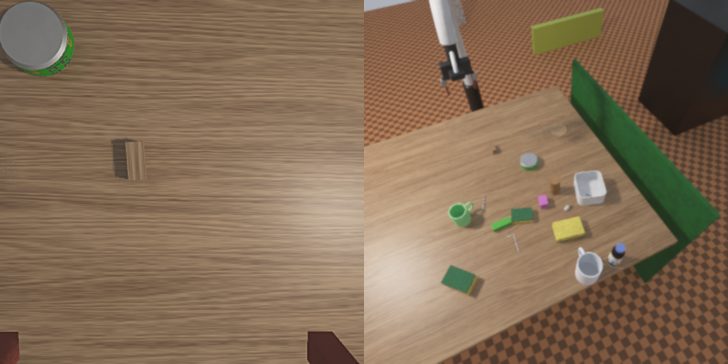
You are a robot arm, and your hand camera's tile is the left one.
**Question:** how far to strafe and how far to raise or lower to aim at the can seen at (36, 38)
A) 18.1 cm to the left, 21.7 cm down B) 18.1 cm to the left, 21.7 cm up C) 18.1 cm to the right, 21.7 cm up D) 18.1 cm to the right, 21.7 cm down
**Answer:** B

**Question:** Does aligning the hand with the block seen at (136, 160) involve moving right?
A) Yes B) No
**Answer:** B

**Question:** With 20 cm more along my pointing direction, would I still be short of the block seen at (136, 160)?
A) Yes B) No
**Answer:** A

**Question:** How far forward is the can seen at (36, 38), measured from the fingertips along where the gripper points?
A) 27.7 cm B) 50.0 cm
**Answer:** A

